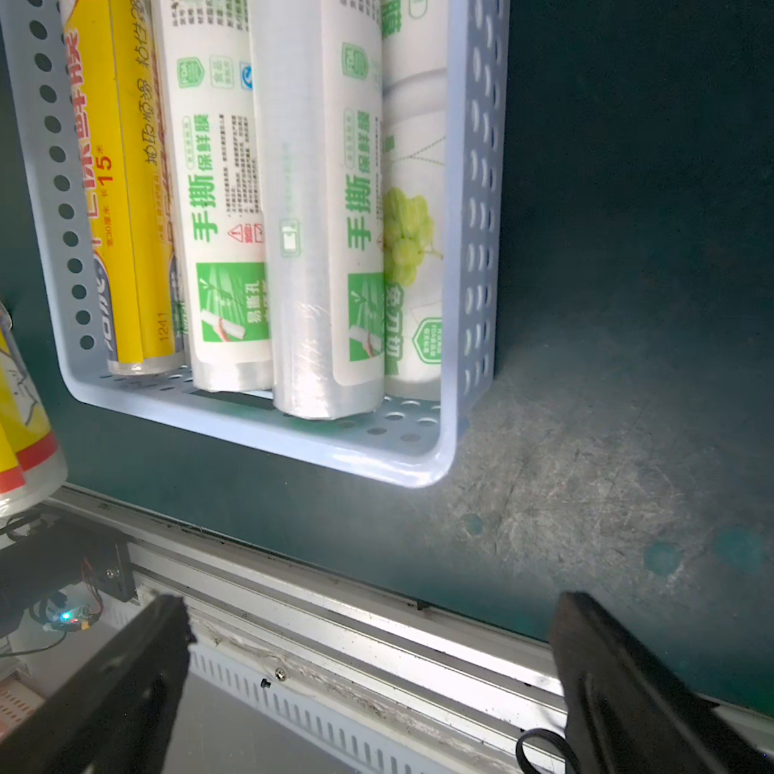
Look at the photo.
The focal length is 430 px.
> Estimate how far the white roll at x=317, y=41 sits to the left or right of the gripper tips. Use mm.
Left by 19 millimetres
> How far does the arm still need to advance before the fingertips are even with the white roll at x=317, y=41?
(a) 176 millimetres
(b) 110 millimetres
(b) 110 millimetres
> What vertical correction in the tool frame aligns the tool tip with the white roll at x=317, y=41?
(a) up by 117 millimetres
(b) down by 117 millimetres
(a) up by 117 millimetres
